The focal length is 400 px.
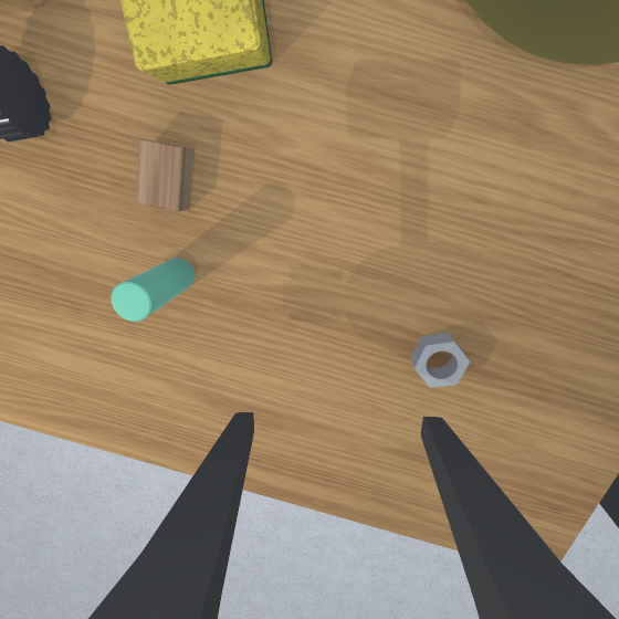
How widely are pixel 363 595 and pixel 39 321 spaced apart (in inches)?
56.75

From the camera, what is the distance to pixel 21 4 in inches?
9.54

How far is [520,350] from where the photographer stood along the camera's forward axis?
283mm

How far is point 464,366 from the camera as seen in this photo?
0.894 ft

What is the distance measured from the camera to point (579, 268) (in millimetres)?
262

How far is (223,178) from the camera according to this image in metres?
0.26

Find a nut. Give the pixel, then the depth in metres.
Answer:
(444, 371), 0.284 metres

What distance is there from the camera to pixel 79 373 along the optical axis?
32.0cm

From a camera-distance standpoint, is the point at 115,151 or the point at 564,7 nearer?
the point at 564,7

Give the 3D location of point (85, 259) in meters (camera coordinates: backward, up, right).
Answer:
(-0.290, 0.036, -0.161)

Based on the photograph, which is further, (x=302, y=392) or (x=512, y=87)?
(x=302, y=392)

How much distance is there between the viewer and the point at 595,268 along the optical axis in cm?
26.2

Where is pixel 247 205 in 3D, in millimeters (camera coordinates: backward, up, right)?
(-268, 69, -42)

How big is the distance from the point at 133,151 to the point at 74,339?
0.494 ft

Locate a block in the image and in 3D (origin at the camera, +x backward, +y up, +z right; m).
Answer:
(165, 175), at (-0.245, 0.082, -0.088)

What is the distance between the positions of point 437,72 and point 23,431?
148.0cm

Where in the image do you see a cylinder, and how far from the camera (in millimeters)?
(151, 289), 225 millimeters

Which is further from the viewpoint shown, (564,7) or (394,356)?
(394,356)

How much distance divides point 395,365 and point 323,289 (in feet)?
0.26

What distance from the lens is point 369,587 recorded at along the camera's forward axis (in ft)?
4.33
